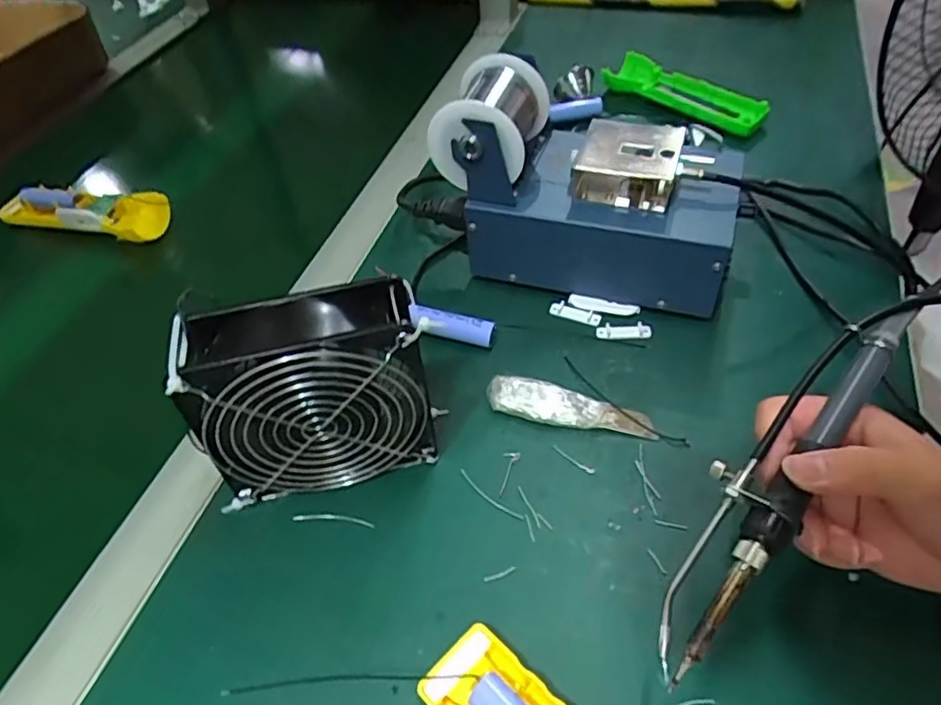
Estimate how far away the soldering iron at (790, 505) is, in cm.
28.6
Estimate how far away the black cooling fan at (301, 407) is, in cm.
35.5
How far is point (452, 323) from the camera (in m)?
0.452
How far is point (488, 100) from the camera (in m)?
0.421
